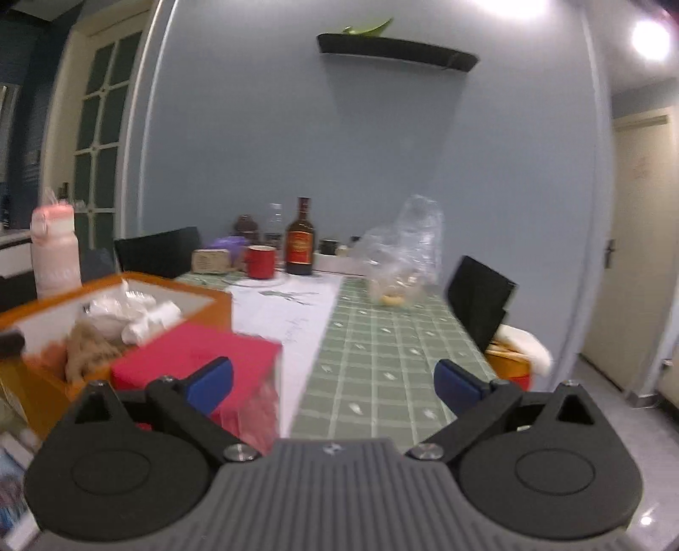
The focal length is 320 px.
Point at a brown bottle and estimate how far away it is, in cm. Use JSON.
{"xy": [300, 234], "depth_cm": 99.2}
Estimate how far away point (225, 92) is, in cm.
104.4
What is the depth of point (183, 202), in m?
1.172
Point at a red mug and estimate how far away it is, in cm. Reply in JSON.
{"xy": [260, 257], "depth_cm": 90.7}
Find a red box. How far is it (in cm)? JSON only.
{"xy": [248, 412], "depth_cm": 21.4}
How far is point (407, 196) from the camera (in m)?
1.104
